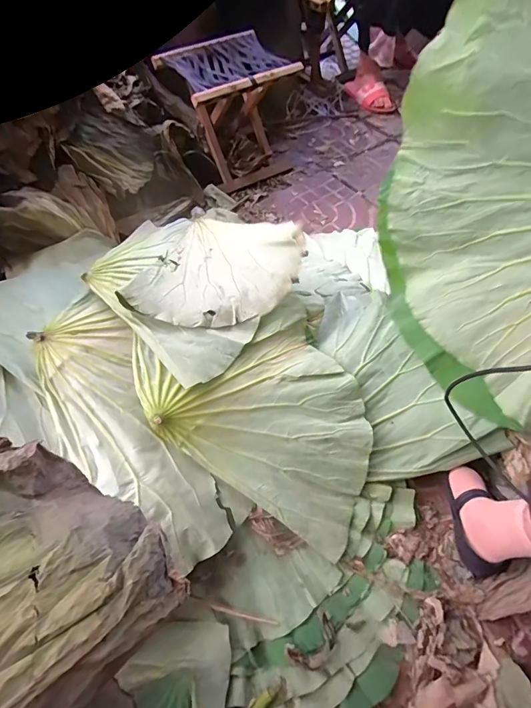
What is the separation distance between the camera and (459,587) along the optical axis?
621mm

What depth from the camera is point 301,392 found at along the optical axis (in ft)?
2.222

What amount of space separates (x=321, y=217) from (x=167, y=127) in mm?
479

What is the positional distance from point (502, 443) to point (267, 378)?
1.418 ft

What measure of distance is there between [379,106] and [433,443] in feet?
4.066

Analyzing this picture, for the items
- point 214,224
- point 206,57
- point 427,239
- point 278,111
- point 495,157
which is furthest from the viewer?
point 278,111

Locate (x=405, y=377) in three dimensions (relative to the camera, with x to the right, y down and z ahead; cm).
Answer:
(25.6, 4.3, 73.1)

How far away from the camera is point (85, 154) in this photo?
0.853 metres

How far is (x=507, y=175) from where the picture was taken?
617 mm

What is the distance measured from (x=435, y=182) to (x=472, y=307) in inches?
8.82

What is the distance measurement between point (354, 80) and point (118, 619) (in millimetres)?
1692

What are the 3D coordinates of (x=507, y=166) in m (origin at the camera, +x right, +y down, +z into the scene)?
(0.369, -0.286, 0.607)

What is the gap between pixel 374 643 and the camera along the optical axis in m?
0.586

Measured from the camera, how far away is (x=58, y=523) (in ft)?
1.083

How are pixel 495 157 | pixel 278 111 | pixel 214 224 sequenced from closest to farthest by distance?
1. pixel 495 157
2. pixel 214 224
3. pixel 278 111

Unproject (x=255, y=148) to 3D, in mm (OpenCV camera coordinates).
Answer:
(-27, -582, 1127)

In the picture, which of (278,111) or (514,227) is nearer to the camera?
(514,227)

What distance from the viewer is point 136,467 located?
1.968ft

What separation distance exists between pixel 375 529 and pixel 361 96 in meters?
1.429

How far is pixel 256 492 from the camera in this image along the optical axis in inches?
24.54

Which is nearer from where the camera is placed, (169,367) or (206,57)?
(169,367)

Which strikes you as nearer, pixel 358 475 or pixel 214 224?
pixel 358 475

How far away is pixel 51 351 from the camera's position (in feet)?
2.097
